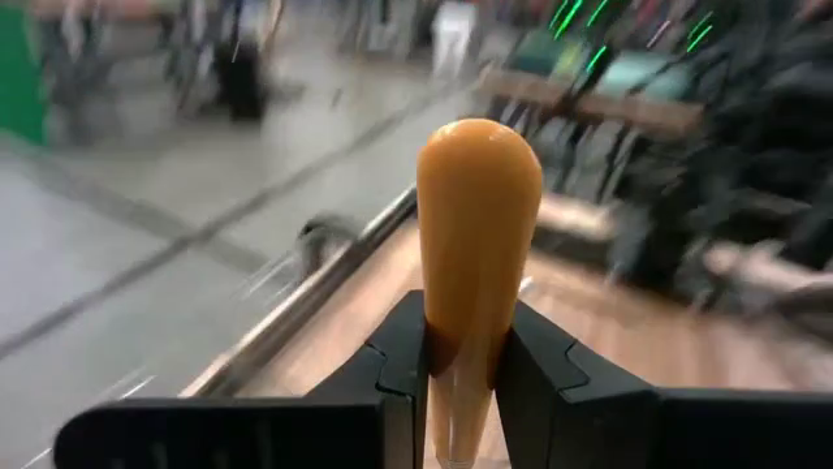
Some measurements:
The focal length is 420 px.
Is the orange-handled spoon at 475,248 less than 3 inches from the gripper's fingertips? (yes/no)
yes

